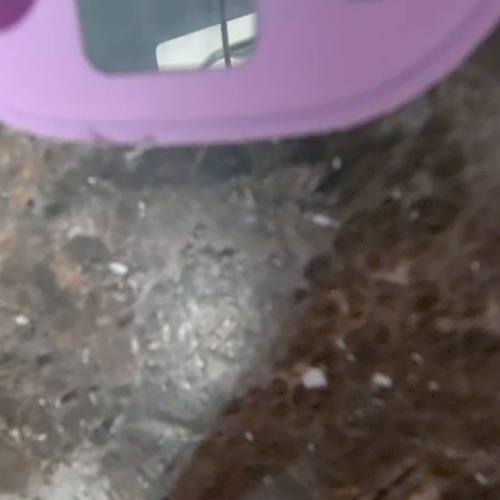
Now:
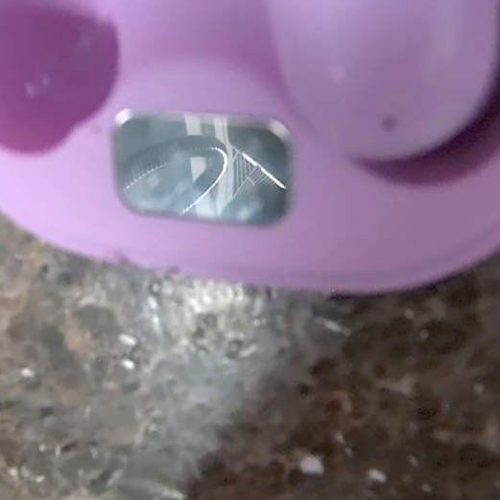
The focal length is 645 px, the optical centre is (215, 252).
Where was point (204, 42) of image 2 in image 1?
out of view
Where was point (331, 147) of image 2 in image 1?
out of view
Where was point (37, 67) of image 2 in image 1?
out of view
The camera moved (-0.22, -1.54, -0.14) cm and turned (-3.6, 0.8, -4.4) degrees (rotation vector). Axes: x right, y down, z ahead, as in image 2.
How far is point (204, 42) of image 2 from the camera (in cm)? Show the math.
Match in image 1: out of view, so can't triangulate
Depth ≈ 5.0 cm
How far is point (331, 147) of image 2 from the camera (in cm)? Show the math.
Match in image 1: out of view, so can't triangulate
Depth ≈ 4.9 cm
